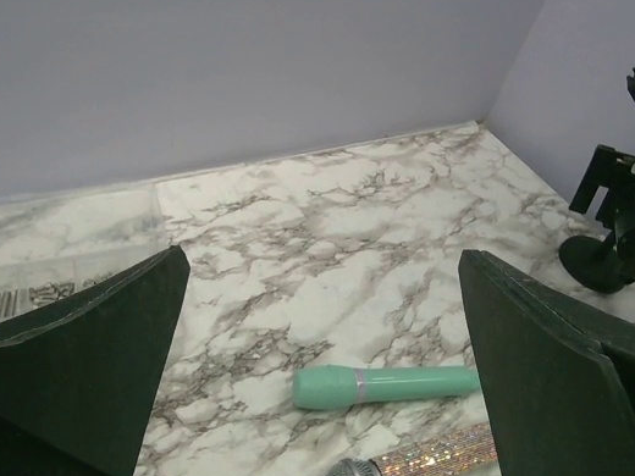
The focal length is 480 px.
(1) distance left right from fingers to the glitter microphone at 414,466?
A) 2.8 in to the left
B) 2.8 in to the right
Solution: B
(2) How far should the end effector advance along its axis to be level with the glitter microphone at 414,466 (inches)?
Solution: 0.6 in
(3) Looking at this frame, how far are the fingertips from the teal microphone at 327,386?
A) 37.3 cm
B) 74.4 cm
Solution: A
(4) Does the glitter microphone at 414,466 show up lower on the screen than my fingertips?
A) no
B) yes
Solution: B
